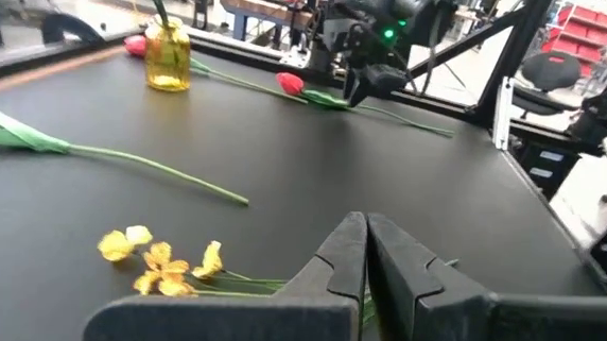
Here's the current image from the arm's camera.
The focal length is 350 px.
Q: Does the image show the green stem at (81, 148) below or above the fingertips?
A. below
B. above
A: B.
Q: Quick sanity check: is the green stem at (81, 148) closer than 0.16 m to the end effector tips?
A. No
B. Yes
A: A.
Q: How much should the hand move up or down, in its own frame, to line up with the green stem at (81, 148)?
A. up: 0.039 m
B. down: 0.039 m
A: B.
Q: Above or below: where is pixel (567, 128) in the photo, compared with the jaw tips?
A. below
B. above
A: B.
